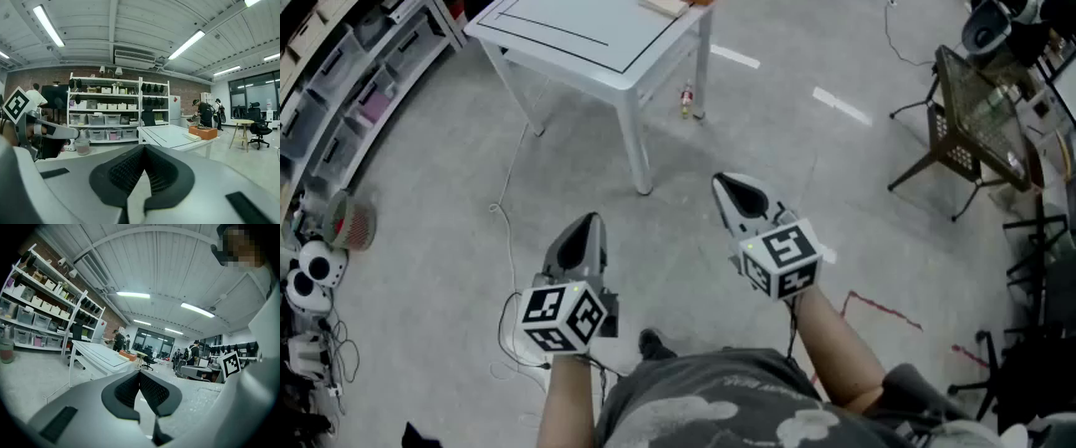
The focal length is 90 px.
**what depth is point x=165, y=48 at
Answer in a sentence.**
I'd say 2.17 metres.

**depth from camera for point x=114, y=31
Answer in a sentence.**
That's 1.57 metres.

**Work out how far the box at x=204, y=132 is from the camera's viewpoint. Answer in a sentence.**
The camera is 0.62 metres from the box at x=204, y=132.

